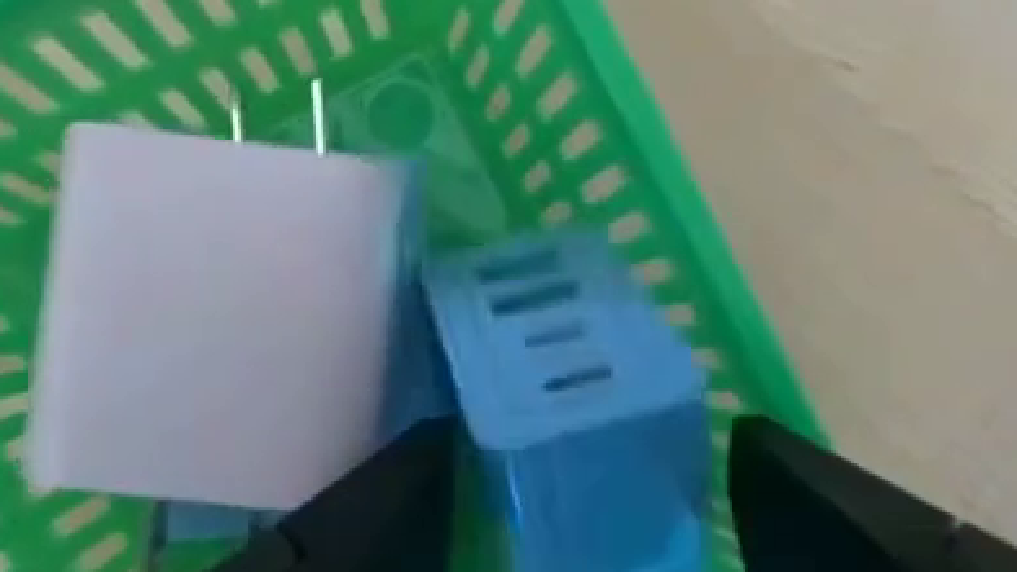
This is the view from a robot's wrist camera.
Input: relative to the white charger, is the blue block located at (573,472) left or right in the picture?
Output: right
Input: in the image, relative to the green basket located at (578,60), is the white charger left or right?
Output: left
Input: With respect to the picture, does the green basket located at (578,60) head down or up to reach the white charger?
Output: down
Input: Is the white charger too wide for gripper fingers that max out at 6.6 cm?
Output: no
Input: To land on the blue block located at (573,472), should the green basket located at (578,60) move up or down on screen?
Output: down
